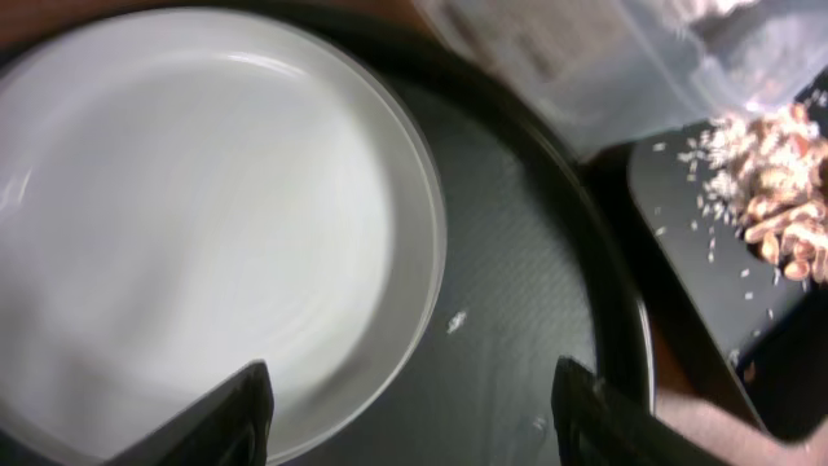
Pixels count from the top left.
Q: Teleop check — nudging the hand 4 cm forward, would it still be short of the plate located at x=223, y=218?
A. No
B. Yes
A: B. Yes
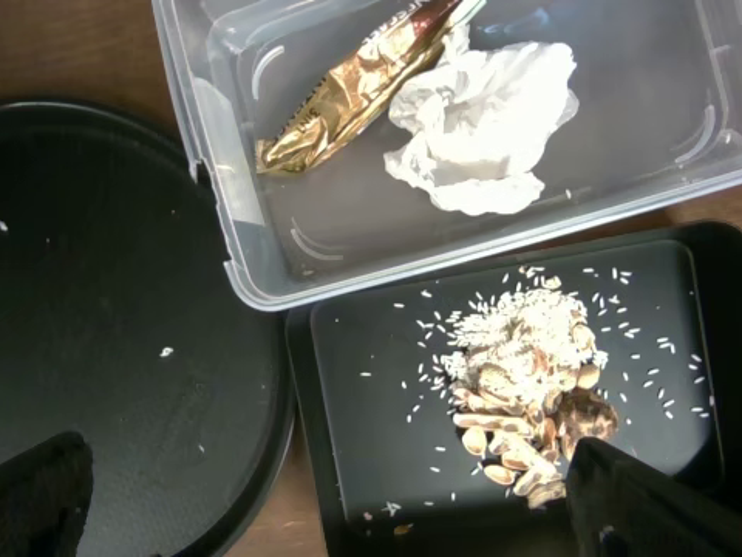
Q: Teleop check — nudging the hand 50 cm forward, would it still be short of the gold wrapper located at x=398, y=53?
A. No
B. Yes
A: A. No
